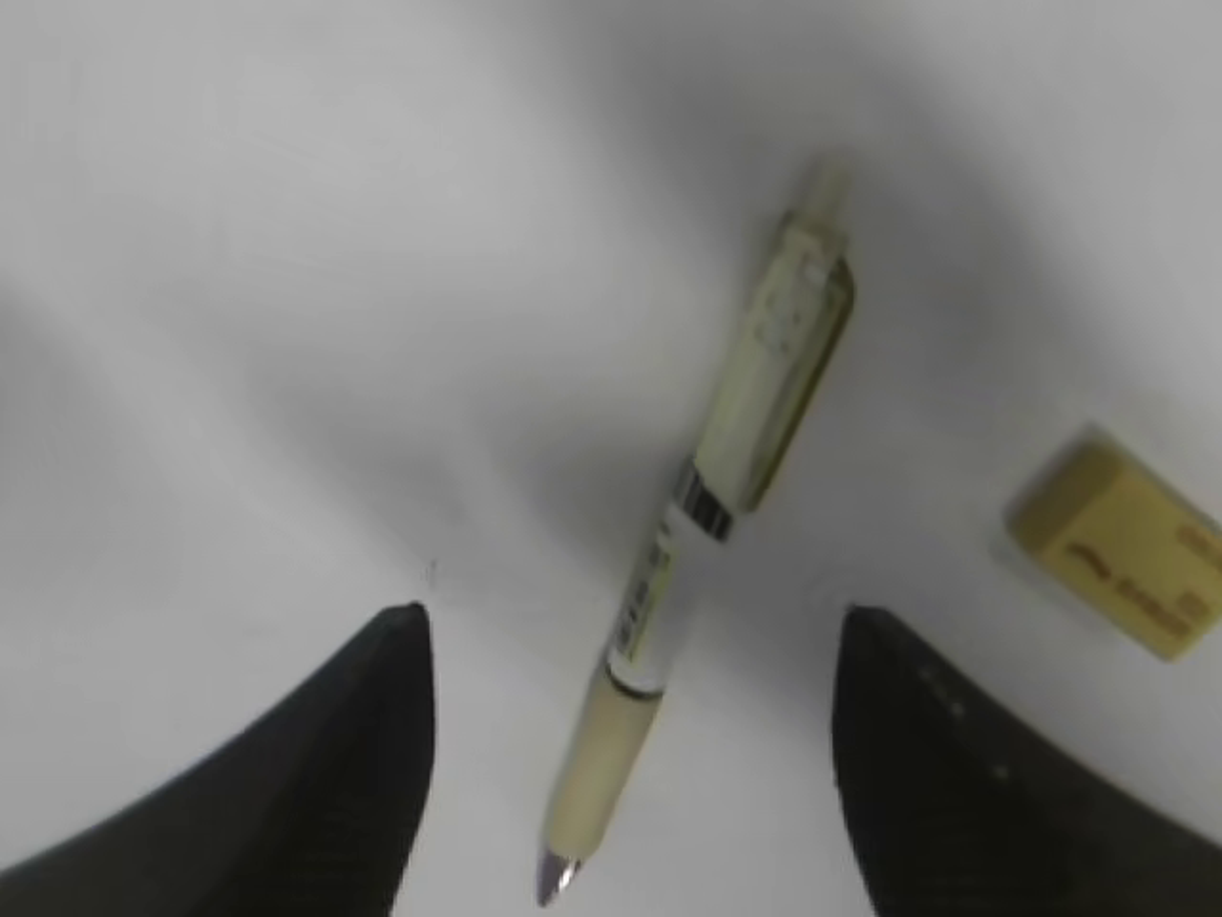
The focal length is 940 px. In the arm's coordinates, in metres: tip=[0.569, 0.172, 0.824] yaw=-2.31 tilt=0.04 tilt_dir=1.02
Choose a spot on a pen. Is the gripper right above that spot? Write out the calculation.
Pen: pixel (716, 509)
Spot straight below the gripper: (640, 520)
Error right in the image ≈ 0.013 m
Error up in the image ≈ 0.006 m
Image right, in the arm's axes = (cos(yaw), sin(yaw)) = (cos(-2.31), sin(-2.31)) = (-0.674, -0.739)
Image up, in the arm's axes = (-sin(yaw), cos(yaw)) = (0.739, -0.674)
Move = error right × image right + error up × image up = 0.013 × (-0.674, -0.739) + 0.006 × (0.739, -0.674) = (-0.004, -0.014) m
Target = tip + move = (0.569, 0.172) + (-0.004, -0.014) = (0.565, 0.158) m
Distance to move = √((-0.004)² + (-0.014)²) = 0.015 m
Lined up (within 0.02 m)? 0.015 < 0.02, so yes
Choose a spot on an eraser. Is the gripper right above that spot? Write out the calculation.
Eraser: pixel (1121, 568)
Spot straight below the gripper: (640, 520)
Error right in the image ≈ 0.080 m
Error up in the image ≈ -0.003 m
Image right, in the arm's axes = (cos(yaw), sin(yaw)) = (cos(-2.31), sin(-2.31)) = (-0.674, -0.739)
Image up, in the arm's axes = (-sin(yaw), cos(yaw)) = (0.739, -0.674)
Move = error right × image right + error up × image up = 0.080 × (-0.674, -0.739) + (-0.003) × (0.739, -0.674) = (-0.056, -0.057) m
Target = tip + move = (0.569, 0.172) + (-0.056, -0.057) = (0.513, 0.115) m
Distance to move = √((-0.056)² + (-0.057)²) = 0.080 m
Lined up (within 0.02 m)? 0.080 ≥ 0.02, so no
